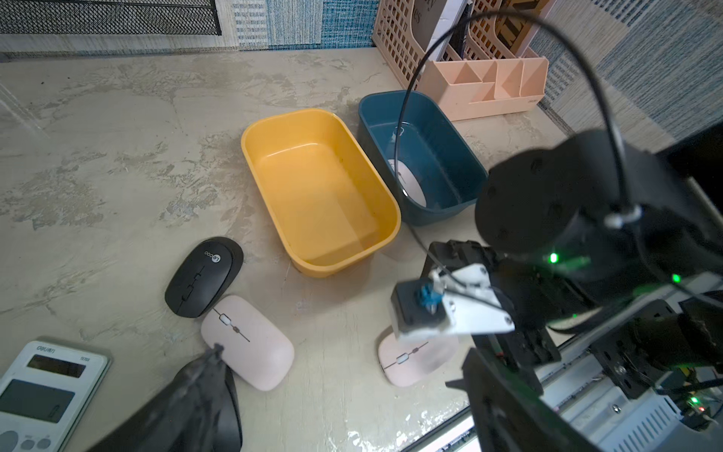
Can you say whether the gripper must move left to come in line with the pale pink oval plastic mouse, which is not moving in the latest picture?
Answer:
Yep
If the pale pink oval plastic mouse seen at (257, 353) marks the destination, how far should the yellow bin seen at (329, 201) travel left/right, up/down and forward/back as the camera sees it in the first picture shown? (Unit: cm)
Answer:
Left by 7.1 cm, down by 16.7 cm, back by 11.7 cm
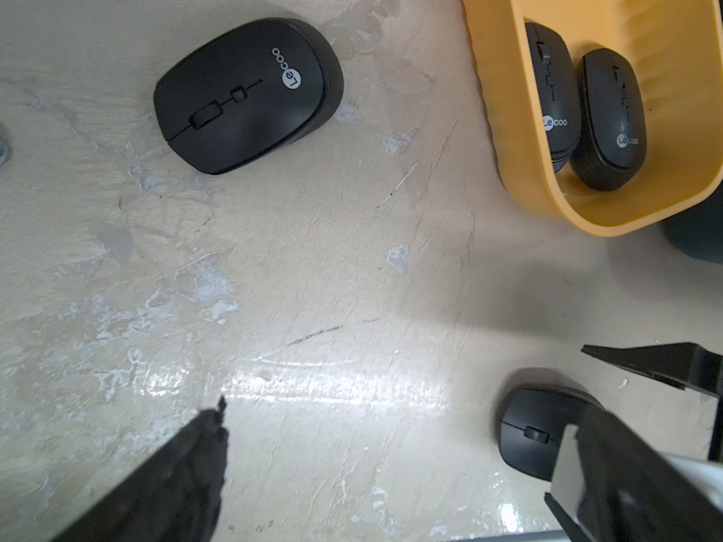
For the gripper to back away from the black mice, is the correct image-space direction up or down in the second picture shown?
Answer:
Down
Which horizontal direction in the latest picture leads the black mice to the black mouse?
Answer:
Right
